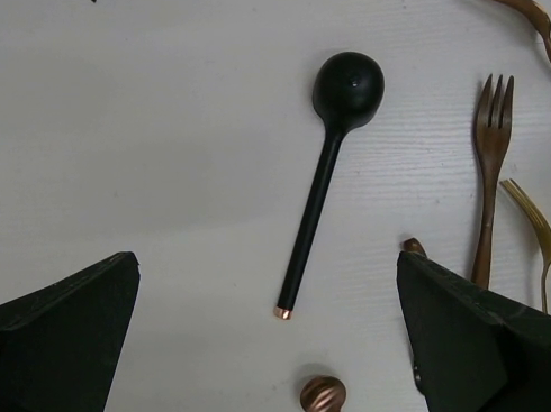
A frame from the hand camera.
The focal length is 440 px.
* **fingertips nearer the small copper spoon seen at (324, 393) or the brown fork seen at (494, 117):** the small copper spoon
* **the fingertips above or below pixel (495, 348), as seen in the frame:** above
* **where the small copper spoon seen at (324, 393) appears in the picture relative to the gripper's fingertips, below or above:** below
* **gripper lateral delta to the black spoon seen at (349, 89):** 4.8 cm right
